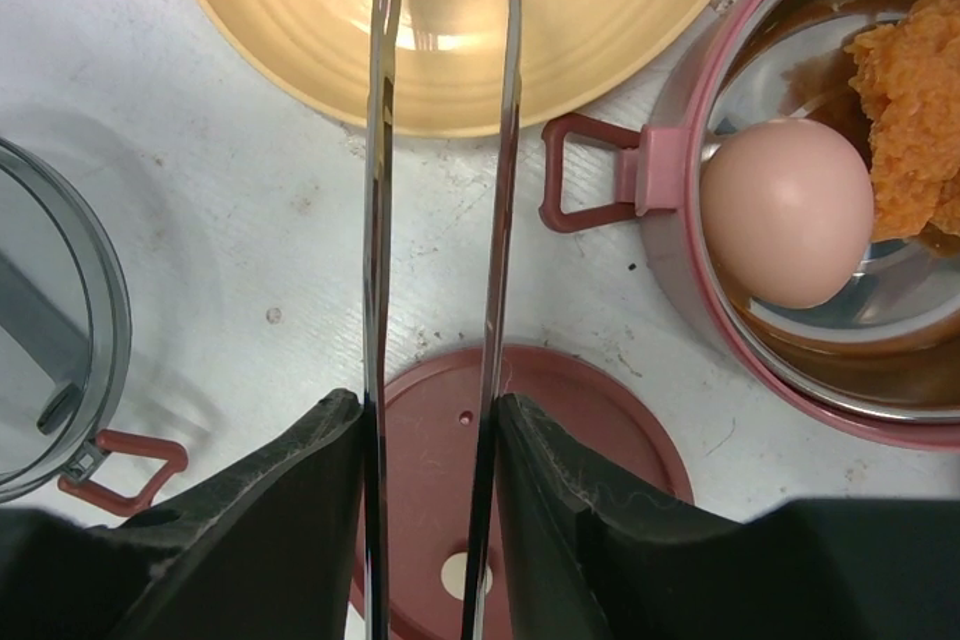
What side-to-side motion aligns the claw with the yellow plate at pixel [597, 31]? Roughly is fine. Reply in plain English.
I need to move sideways to line up with the yellow plate, and the move is 55mm to the right.
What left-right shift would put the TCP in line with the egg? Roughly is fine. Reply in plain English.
The sideways correction needed to align the end effector with the egg is 102mm to the right.
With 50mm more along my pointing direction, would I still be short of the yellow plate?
yes
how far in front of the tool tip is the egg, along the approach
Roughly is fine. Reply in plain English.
The fingertips would draw level with the egg after a forward move of 56mm.
